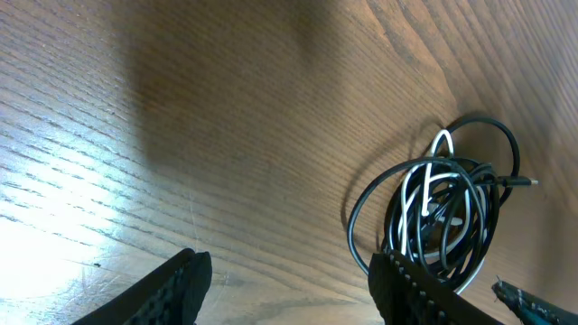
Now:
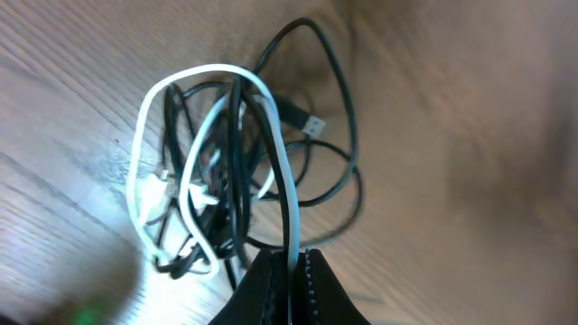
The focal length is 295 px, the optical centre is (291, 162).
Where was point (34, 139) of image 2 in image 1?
out of view
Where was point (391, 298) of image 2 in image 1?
hidden
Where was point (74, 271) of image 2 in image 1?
out of view
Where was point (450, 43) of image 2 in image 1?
[487, 34]
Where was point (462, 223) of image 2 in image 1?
hidden
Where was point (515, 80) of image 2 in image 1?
[539, 64]
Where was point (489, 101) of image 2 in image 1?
[517, 92]
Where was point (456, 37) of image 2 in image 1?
[493, 26]
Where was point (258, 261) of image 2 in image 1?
on the gripper
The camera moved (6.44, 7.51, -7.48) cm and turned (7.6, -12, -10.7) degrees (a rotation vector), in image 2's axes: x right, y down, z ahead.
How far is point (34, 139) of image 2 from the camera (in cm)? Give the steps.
Match in image 1: out of view, so can't triangulate
Estimated depth ≈ 22.7 cm
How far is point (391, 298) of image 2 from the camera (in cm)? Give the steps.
Match in image 1: hidden, so can't triangulate
Estimated depth ≈ 32.2 cm
